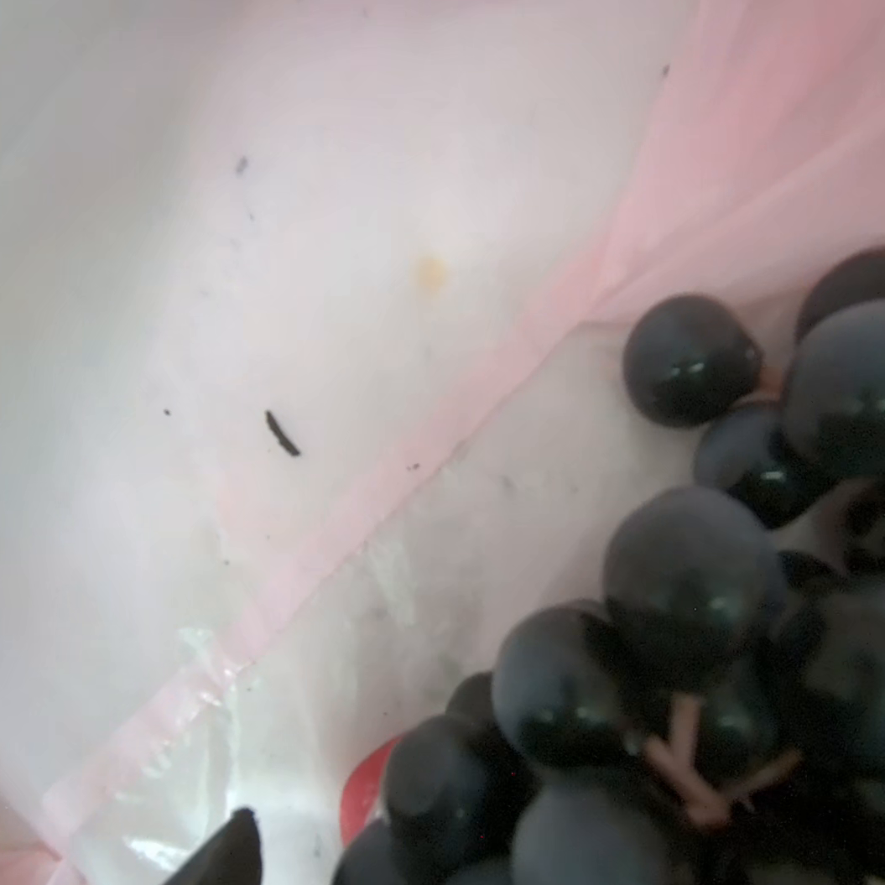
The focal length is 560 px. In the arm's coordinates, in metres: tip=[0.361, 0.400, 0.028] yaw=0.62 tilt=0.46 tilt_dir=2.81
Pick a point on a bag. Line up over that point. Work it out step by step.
Bag: at (84, 226)
Spot straight below the gripper: (510, 797)
Gap right in the picture ≈ -0.096 m
Gap up in the picture ≈ 0.109 m
Picture right, in the arm's axes = (cos(yaw), sin(yaw)) = (cos(0.62), sin(0.62)) = (0.814, 0.581)
Picture up, in the arm's axes = (-sin(yaw), cos(yaw)) = (-0.581, 0.814)
Move = gap right × picture right + gap up × picture up = -0.096 × (0.814, 0.581) + 0.109 × (-0.581, 0.814) = (-0.141, 0.033) m
Goal = tip + move = (0.361, 0.400) + (-0.141, 0.033) = (0.220, 0.433) m
Distance to move = √((-0.141)² + 0.033²) = 0.145 m
Lined up to begin with (within 0.02 m)? 0.145 ≥ 0.02, so no
